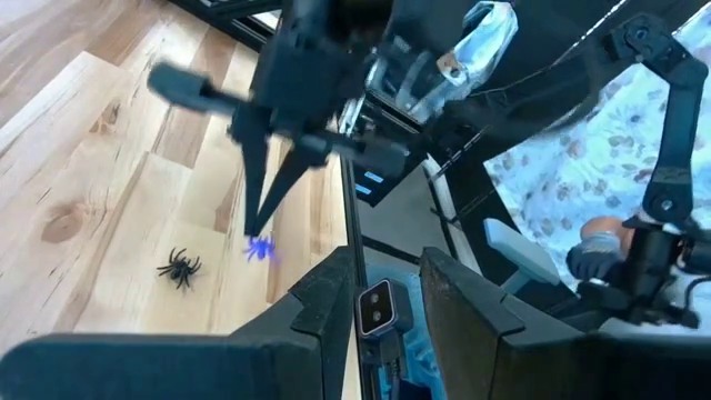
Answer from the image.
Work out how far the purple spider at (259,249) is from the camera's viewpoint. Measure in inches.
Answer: Approx. 13.3 inches
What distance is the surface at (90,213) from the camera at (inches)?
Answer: Approx. 10.5 inches
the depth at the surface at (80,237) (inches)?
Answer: Approx. 10.0 inches
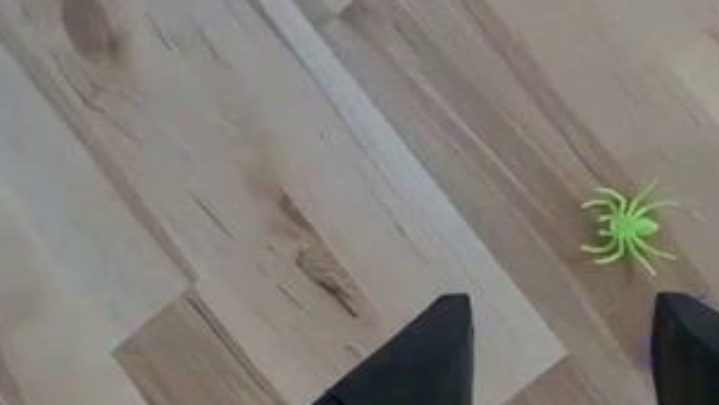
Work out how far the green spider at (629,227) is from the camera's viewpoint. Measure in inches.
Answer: Approx. 9.9 inches
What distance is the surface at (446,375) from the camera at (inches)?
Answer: Approx. 3.1 inches
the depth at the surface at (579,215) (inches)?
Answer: Approx. 10.1 inches
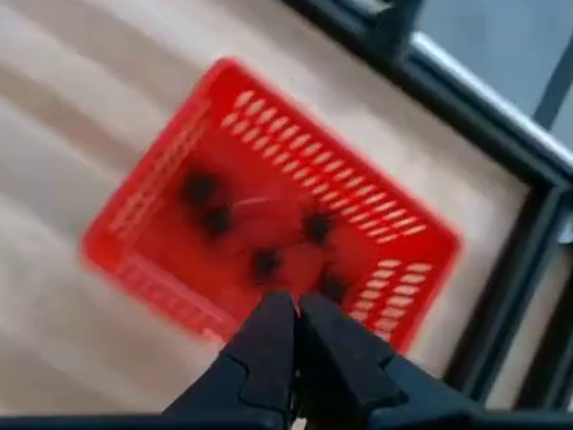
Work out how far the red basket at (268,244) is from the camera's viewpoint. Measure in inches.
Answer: Approx. 11.0 inches
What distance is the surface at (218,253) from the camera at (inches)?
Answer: Approx. 10.6 inches
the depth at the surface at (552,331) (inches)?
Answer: Approx. 12.9 inches
